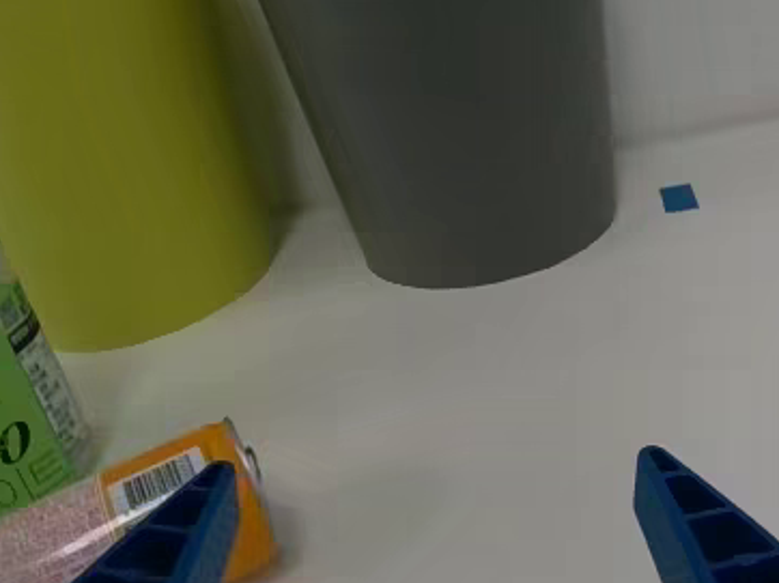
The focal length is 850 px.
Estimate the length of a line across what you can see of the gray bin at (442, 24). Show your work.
Physical size ≈ 16.1 cm
Edges: (298, 91), (600, 13)
Size in the image = √((600 - 298)² + (91 - 13)²) = 312 px
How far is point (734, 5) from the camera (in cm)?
55.2
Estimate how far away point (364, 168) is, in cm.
44.3
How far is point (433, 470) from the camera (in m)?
0.325
